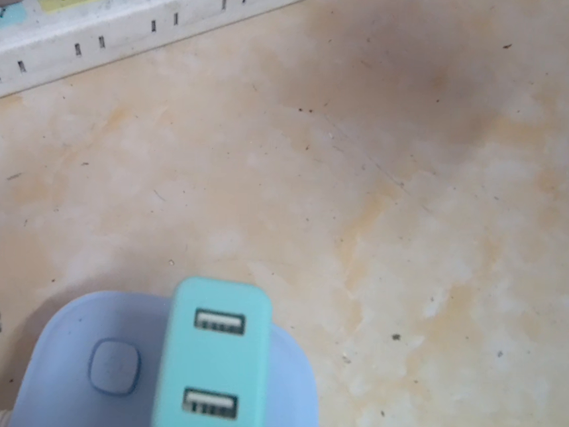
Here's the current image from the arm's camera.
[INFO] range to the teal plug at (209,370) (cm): 10.3
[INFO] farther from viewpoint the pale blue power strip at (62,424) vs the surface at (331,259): surface at (331,259)
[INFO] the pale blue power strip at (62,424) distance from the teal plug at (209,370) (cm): 6.2
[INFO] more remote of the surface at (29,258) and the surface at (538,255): surface at (538,255)
